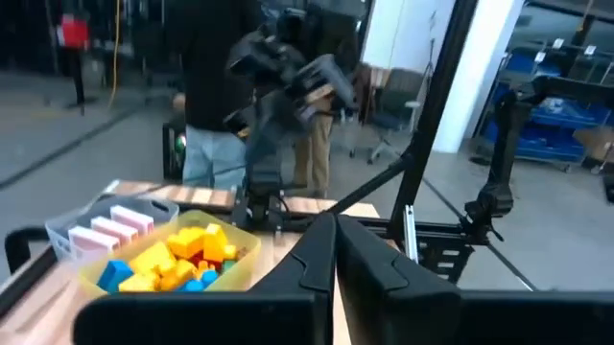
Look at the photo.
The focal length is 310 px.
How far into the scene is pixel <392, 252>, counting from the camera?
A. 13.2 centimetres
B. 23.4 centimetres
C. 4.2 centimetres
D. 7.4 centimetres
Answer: D
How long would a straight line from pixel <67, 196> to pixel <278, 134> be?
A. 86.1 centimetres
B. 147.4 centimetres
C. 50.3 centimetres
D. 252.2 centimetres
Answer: D
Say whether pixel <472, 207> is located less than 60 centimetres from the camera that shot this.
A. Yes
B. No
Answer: B
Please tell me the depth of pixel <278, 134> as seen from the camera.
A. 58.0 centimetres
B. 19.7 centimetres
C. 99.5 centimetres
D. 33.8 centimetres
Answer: D
